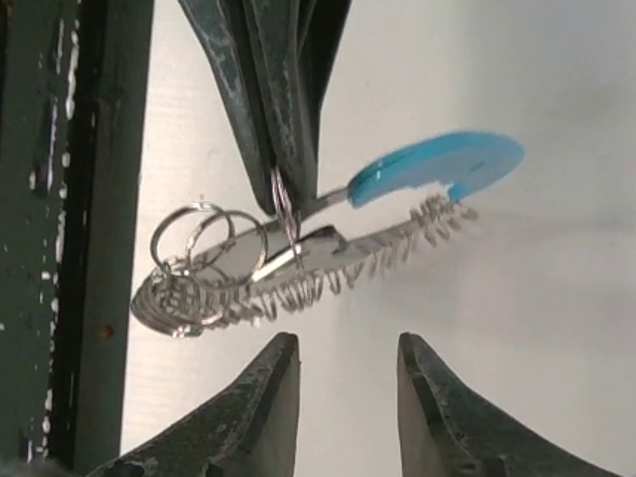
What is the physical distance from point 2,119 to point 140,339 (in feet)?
0.486

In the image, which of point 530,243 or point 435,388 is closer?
point 435,388

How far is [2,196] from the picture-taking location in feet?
1.206

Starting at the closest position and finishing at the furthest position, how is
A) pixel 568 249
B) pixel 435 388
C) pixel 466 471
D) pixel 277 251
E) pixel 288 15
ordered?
pixel 466 471 → pixel 435 388 → pixel 288 15 → pixel 277 251 → pixel 568 249

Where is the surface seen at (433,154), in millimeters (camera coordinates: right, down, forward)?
(33, -23, 179)

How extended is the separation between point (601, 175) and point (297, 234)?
22.8 centimetres

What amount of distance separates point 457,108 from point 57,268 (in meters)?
0.237

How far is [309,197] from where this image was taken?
0.162 meters

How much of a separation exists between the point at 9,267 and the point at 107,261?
5.2cm

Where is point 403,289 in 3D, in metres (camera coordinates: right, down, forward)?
(0.047, 0.028, 0.342)

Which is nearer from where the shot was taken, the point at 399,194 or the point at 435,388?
the point at 435,388

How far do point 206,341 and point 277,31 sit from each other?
0.240m

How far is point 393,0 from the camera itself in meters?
0.353

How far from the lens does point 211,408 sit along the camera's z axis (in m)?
0.099

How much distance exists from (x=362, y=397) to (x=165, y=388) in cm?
10.9

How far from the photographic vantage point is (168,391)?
35.2 centimetres

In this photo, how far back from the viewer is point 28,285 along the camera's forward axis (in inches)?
14.28

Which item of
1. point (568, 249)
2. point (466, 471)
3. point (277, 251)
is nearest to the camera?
point (466, 471)

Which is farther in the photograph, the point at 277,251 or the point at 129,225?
the point at 129,225

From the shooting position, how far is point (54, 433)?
360mm

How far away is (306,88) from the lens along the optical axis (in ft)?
0.523

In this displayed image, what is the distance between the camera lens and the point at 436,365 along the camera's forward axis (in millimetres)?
117

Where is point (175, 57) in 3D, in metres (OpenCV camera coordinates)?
(-0.078, -0.100, 0.364)
